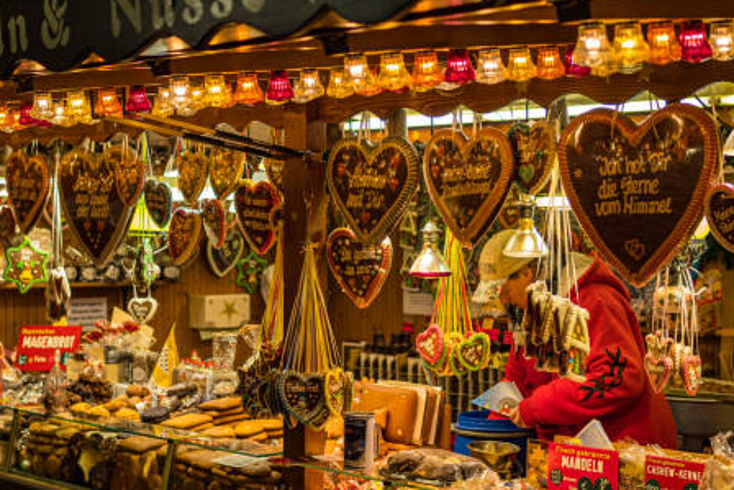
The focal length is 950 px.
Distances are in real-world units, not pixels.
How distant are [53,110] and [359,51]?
5.83 feet

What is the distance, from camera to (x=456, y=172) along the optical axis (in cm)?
340

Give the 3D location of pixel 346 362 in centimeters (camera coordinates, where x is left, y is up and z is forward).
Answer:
(22, -125, 1008)

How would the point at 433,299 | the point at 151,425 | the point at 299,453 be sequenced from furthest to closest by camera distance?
the point at 433,299, the point at 151,425, the point at 299,453

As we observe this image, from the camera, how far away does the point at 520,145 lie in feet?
10.9

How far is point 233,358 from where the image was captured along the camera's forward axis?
5.70 m

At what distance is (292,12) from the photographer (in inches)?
116

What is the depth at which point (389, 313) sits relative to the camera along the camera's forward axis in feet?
34.1

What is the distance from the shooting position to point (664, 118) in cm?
293

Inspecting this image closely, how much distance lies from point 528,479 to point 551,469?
0.26 metres

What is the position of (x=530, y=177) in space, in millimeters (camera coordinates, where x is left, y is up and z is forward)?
(-563, 232, 3292)

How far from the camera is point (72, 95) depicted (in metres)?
4.40

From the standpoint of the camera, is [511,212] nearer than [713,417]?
Yes

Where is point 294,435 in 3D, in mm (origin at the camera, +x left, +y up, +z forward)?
(300, -783, 3902)

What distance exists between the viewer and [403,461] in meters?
3.82

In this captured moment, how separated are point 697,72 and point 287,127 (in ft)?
5.43

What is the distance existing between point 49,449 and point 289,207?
6.11ft

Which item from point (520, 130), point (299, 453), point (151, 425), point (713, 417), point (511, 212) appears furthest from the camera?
point (713, 417)

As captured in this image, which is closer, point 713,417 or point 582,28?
point 582,28

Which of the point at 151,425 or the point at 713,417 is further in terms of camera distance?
the point at 713,417

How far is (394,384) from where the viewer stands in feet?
17.3

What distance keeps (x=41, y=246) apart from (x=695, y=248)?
4.97 metres

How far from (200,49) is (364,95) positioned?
2.95 feet
